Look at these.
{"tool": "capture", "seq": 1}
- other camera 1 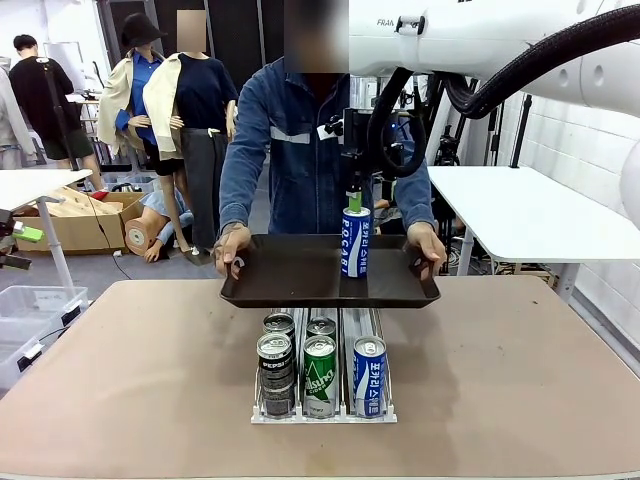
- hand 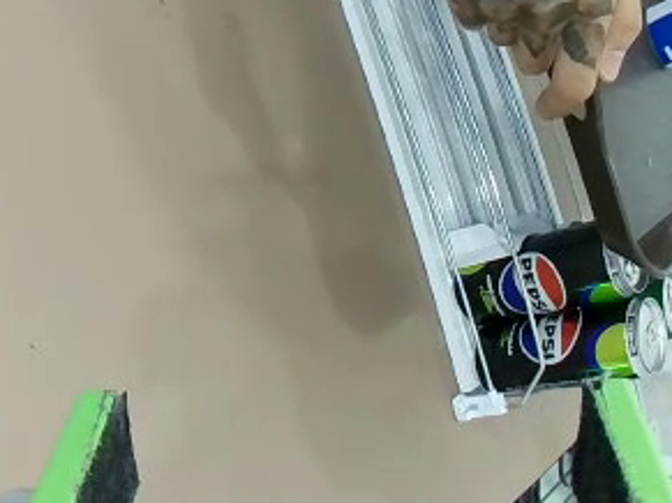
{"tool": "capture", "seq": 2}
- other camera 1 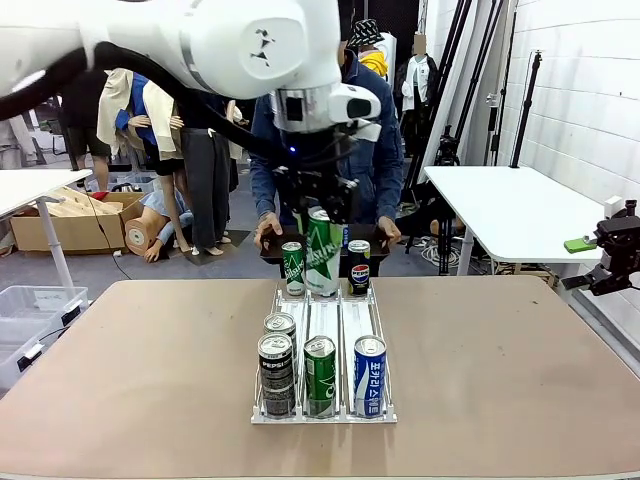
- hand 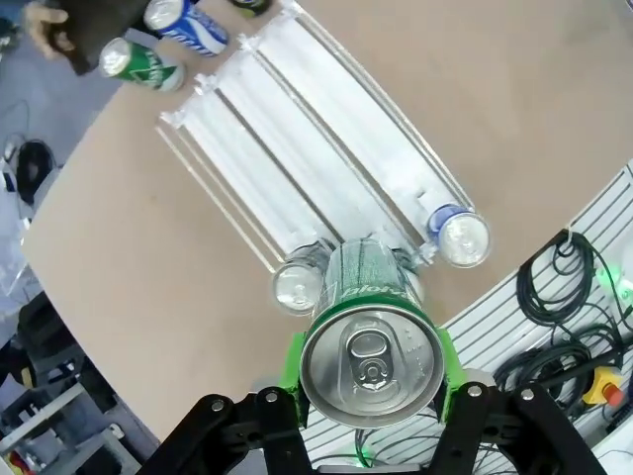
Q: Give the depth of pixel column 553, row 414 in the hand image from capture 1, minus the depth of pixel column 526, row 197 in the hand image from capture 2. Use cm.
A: 30.3 centimeters
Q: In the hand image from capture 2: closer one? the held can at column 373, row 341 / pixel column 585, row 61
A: The held can at column 373, row 341
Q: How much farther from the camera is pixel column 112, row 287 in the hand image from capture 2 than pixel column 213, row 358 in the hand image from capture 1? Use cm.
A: 9.2 centimeters
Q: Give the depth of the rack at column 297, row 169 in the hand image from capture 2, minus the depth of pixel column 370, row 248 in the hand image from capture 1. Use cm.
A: -12.1 centimeters
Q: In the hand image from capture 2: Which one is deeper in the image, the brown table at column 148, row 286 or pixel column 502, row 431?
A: The brown table at column 148, row 286
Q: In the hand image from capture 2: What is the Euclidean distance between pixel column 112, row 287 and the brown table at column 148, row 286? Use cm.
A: Around 8.6 centimeters
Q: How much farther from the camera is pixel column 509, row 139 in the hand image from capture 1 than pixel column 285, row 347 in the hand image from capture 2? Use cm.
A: 21.8 centimeters
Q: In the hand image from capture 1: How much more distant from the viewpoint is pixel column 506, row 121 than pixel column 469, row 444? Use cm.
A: Around 11.4 centimeters
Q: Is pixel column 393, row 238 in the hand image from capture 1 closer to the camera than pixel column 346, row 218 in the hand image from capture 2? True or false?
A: False
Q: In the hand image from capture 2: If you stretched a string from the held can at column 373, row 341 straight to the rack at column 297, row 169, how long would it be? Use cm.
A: Around 37.4 centimeters
